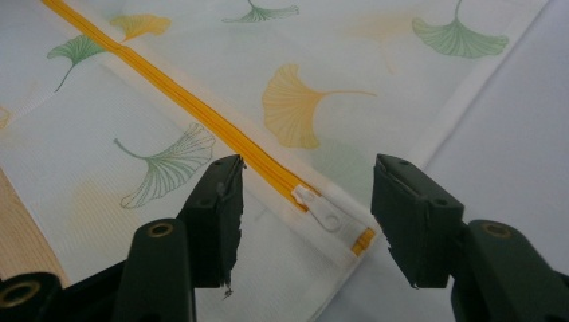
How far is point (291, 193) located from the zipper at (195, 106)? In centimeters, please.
roughly 7.9 centimeters

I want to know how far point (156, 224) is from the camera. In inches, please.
roughly 2.7 inches

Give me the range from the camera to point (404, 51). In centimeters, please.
roughly 17.8 centimeters

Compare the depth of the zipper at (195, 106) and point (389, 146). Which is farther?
the zipper at (195, 106)

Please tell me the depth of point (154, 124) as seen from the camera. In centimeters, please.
roughly 16.5 centimeters

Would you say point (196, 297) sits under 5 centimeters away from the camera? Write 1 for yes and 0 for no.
0

